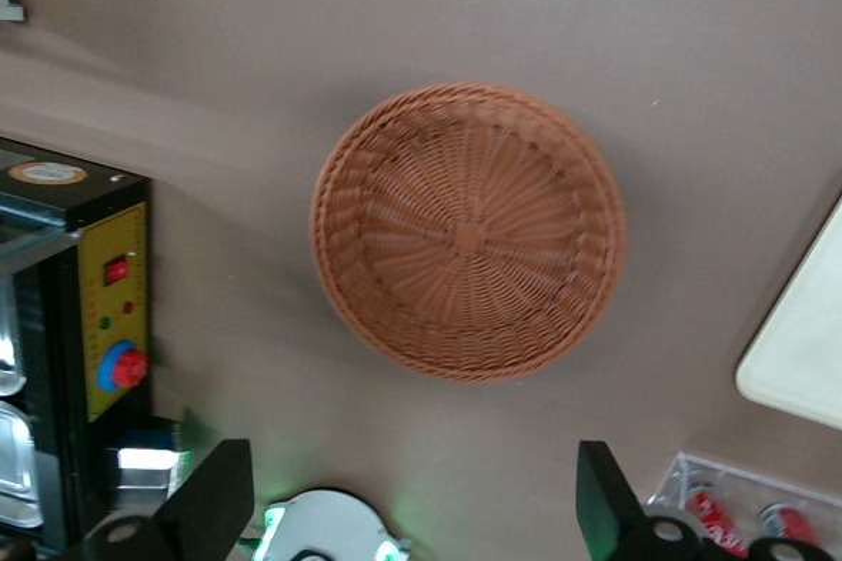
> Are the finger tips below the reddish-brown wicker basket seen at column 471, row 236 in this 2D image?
Yes.
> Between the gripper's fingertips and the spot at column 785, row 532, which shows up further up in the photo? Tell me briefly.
The gripper's fingertips are further up in the photo.
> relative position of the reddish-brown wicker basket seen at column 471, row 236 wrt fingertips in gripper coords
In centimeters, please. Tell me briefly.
Go 2.6cm to the right, 2.2cm up and 40.2cm forward.
